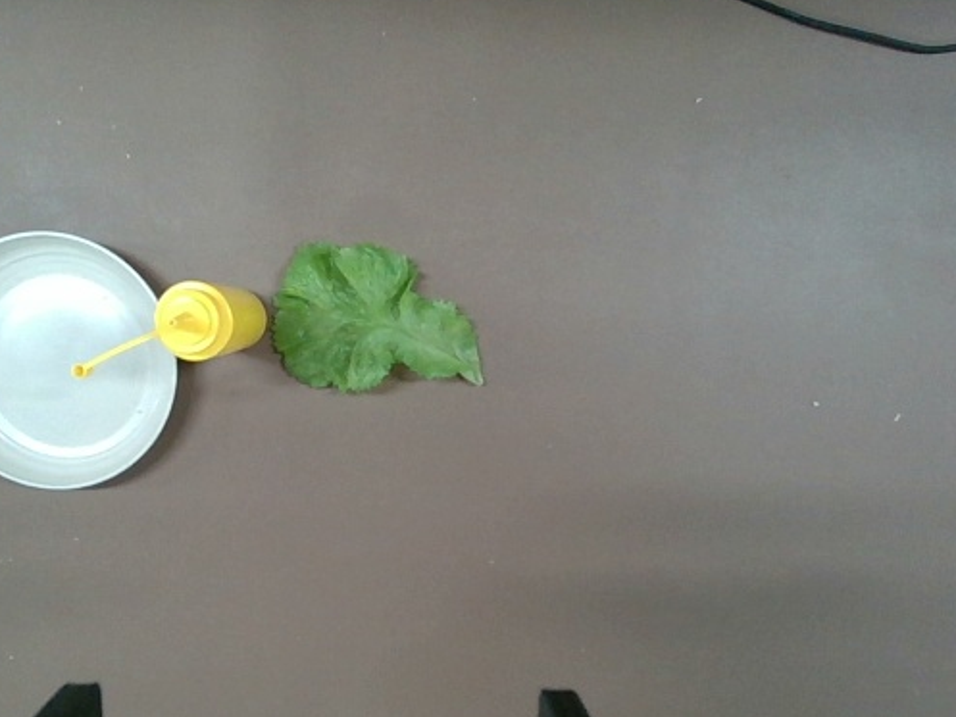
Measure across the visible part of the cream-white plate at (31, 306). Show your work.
Physical size ≈ 19.7 cm
Edge pixels: (9, 238), (87, 485)
Size in the image = sqrt((87 - 9)^2 + (485 - 238)^2) = 259 px
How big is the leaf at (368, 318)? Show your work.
Physical size ≈ 14.6 cm
Edge pixels: (276, 318), (466, 318)
Size in the image = 466 - 276 = 190 px
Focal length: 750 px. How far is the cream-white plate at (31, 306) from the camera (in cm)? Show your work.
Distance = focal length * physical size / size in the image = 750 * 19.7 / 259 = 57.0 cm
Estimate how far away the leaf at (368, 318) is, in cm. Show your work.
Distance = focal length * physical size / size in the image = 750 * 14.6 / 190 = 57.6 cm
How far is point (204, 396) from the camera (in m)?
0.59
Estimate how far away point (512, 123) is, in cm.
55.5
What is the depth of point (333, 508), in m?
0.60
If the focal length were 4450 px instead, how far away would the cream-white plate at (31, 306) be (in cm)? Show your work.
Distance = focal length * physical size / size in the image = 4450 * 19.7 / 259 = 338.5 cm
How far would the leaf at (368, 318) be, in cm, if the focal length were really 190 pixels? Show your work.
Distance = focal length * physical size / size in the image = 190 * 14.6 / 190 = 14.6 cm
